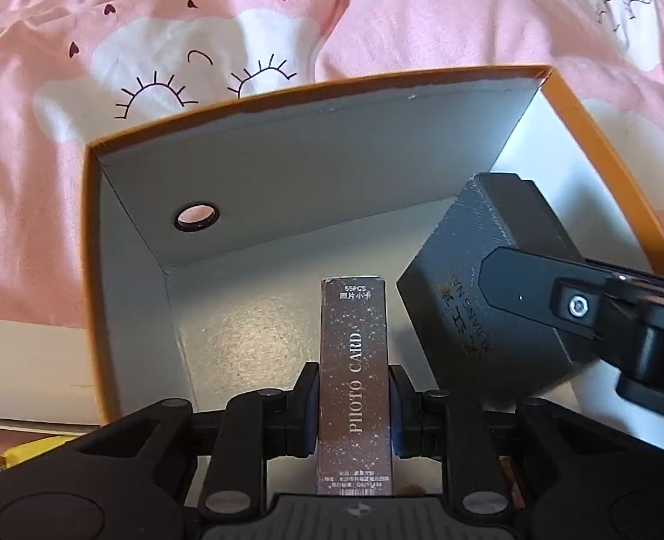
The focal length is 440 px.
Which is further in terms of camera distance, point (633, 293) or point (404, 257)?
point (404, 257)

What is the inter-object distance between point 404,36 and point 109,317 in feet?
0.88

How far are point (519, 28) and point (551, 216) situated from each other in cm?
21.7

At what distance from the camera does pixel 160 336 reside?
0.19 meters

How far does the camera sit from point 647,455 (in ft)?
0.20

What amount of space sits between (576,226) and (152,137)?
0.638ft

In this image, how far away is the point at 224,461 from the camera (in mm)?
73

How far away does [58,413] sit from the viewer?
0.17m

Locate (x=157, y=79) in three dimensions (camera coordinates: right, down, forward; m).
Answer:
(-0.122, -0.131, 0.270)

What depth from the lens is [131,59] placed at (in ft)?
0.88

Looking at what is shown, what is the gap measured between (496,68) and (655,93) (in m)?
0.22

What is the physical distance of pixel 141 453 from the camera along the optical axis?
2.81 inches

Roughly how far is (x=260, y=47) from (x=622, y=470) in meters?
0.34

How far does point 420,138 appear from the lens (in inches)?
8.14

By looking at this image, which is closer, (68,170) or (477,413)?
(477,413)

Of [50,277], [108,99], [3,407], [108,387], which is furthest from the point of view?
[108,99]

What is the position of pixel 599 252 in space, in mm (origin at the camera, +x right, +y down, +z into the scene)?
(126, -8, 183)

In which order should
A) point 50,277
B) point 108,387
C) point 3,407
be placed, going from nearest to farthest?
1. point 108,387
2. point 3,407
3. point 50,277

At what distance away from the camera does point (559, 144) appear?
0.621 ft

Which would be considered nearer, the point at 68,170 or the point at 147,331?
the point at 147,331

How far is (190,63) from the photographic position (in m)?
0.28

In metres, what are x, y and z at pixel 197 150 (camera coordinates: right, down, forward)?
(-0.053, -0.047, 0.166)

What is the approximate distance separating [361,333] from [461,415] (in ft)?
0.17
